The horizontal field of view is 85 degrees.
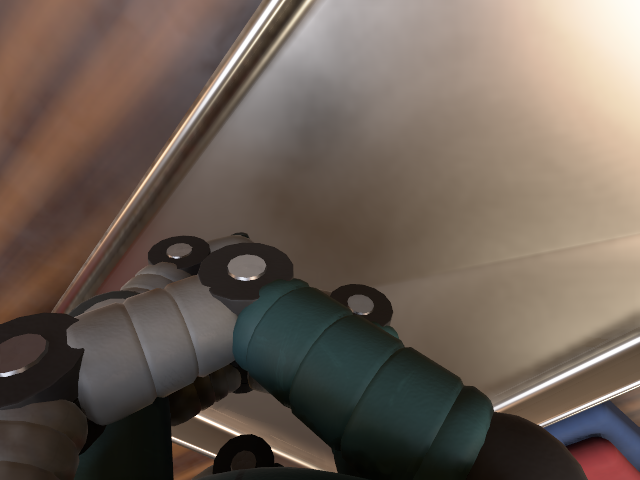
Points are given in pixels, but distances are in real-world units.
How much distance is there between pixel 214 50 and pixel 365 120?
8.0cm

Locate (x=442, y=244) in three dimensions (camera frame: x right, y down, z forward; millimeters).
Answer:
(76, 3, 218)

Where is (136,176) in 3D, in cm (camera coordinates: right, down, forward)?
(-10.6, -3.7, 20.4)

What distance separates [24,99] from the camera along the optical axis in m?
0.181

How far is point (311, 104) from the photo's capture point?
0.570 feet

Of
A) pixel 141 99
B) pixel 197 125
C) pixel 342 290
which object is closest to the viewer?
pixel 342 290

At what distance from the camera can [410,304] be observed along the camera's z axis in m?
0.246

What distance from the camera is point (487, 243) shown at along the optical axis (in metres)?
0.217

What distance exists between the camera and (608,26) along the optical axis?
15.5 cm

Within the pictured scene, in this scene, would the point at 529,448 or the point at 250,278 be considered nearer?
the point at 529,448

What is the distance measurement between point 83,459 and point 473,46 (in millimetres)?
195

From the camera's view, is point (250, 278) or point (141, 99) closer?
point (250, 278)

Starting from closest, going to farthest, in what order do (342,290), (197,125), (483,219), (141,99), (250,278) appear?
(250,278)
(342,290)
(197,125)
(141,99)
(483,219)

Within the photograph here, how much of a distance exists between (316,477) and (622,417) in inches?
14.67

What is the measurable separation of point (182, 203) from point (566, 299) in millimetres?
260

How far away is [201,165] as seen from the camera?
0.629ft

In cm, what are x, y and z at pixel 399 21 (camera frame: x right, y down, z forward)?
(3.5, -9.6, 15.5)

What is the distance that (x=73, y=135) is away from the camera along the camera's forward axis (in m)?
0.191

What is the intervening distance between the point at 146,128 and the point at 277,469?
193 mm

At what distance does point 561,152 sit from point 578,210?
0.041 metres

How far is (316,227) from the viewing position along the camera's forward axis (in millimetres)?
212

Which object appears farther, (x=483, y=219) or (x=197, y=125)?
(x=483, y=219)

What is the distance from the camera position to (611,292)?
0.238m
